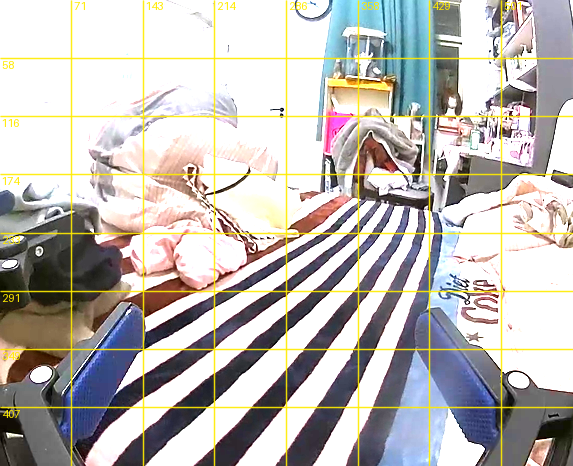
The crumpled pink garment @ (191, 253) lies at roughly 62.4cm from the camera.
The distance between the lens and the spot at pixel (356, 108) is 284.6cm.
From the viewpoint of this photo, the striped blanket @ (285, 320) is 54.2cm away.
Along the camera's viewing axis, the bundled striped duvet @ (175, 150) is 81.3cm out.
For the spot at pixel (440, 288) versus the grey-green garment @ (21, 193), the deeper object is the spot at pixel (440, 288).
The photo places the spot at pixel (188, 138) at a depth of 82.5cm.
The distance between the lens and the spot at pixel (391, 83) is 259.4cm.
